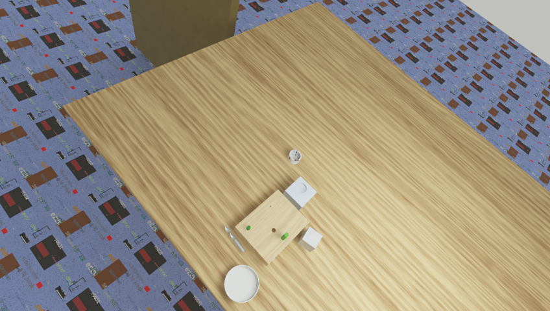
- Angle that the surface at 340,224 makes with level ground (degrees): 0
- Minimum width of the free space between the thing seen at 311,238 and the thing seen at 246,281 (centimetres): 14.0
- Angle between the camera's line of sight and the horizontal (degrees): 56
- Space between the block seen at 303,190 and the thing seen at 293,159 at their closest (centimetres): 6.2
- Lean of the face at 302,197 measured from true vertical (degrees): 90
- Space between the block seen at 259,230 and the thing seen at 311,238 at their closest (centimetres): 0.8
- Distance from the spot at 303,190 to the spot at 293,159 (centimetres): 12.6
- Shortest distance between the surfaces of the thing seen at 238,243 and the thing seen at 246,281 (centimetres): 3.3
